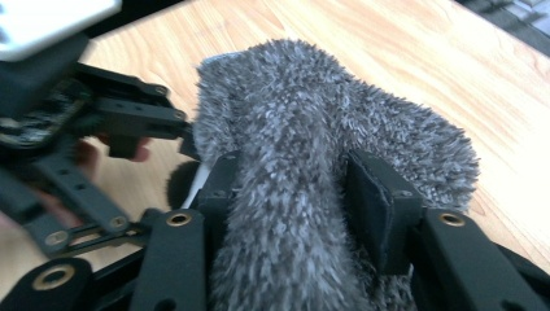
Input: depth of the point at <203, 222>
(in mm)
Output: 67 mm.
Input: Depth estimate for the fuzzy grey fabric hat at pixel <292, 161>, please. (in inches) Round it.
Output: Roughly 3 in.
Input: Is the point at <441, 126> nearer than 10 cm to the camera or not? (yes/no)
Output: No
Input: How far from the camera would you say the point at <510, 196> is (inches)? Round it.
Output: The depth is 9 in.
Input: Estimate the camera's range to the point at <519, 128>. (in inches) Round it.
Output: 10 in or so.
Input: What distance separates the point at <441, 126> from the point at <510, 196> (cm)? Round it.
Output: approx 15 cm
